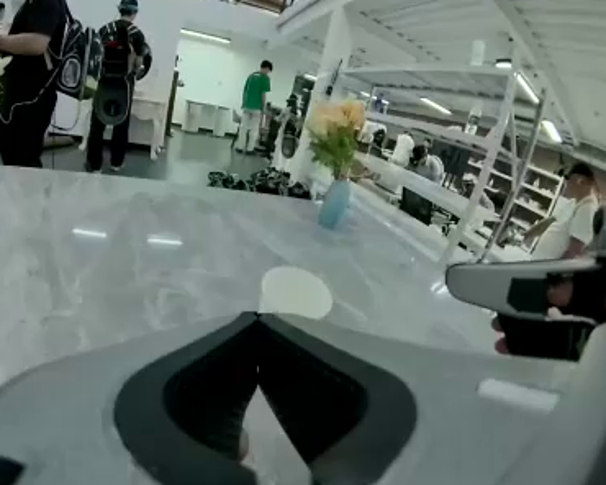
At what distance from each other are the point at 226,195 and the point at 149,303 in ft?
1.22

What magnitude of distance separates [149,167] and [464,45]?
4591mm

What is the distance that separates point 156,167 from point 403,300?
112.04 inches

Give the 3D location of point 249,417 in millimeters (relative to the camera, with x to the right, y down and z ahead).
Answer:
(-40, 152, 196)

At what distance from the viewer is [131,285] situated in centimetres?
25.6

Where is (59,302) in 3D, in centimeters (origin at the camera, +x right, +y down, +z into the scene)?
(-25.0, 7.8, 19.1)

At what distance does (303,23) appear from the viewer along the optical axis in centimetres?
292.5

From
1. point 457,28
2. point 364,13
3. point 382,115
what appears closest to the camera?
point 382,115

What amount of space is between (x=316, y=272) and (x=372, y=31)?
3.92 m

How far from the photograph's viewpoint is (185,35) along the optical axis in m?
3.50

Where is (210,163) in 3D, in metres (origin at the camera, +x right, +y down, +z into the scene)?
(-1.279, -1.090, 3.156)

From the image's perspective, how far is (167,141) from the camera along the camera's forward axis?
3467 mm

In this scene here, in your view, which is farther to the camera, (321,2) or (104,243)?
(321,2)

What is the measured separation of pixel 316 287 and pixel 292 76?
19.774ft

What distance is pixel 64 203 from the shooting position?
0.31 meters

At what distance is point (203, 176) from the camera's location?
2.68 meters

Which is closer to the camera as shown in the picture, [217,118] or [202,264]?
[202,264]

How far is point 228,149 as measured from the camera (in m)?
4.16

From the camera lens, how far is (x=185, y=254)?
1.126 feet

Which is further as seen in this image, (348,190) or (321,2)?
(321,2)

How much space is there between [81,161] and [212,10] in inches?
143.53

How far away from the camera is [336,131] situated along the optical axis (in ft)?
1.58

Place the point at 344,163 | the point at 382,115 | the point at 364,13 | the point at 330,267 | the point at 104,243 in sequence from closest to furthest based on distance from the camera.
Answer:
the point at 104,243
the point at 330,267
the point at 344,163
the point at 382,115
the point at 364,13
